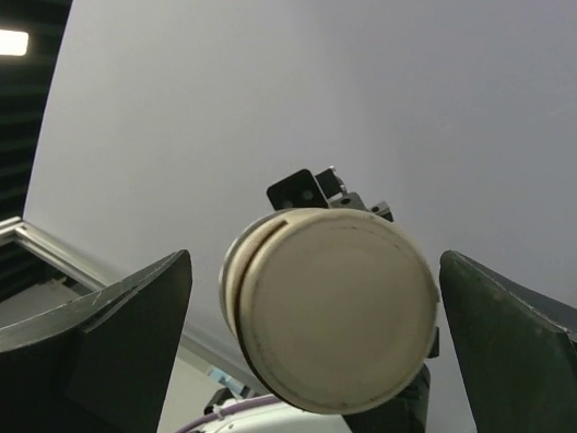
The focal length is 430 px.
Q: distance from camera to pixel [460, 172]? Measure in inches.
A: roughly 22.9 inches
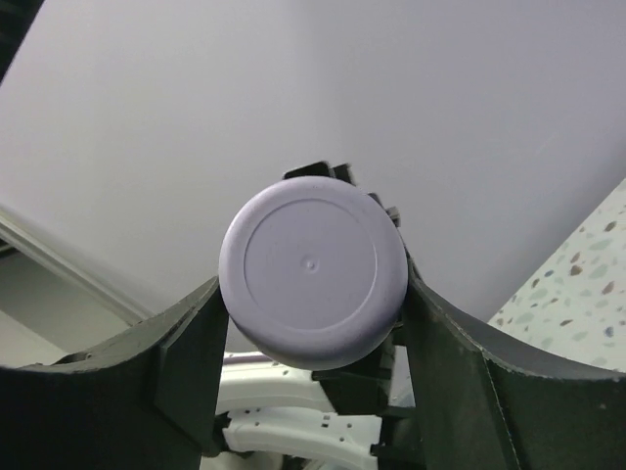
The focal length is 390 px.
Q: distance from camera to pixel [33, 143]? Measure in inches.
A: roughly 26.7 inches
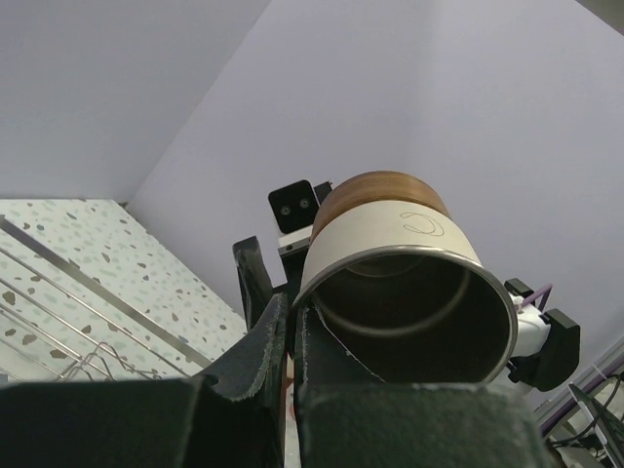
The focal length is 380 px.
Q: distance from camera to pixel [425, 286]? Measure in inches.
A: roughly 7.0 inches
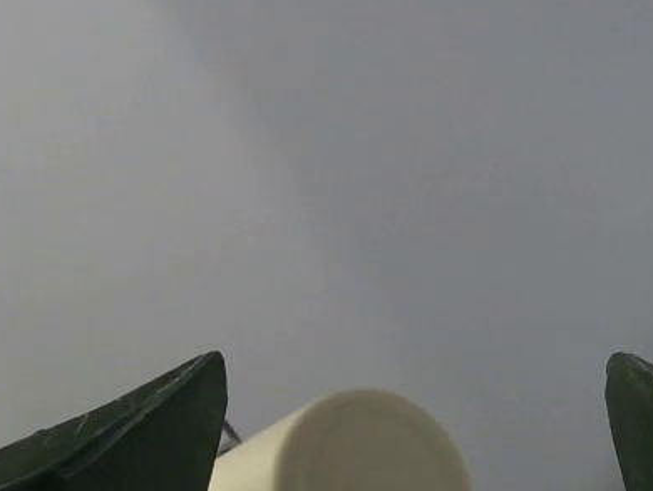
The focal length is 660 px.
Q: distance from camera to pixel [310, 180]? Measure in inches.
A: roughly 29.8 inches
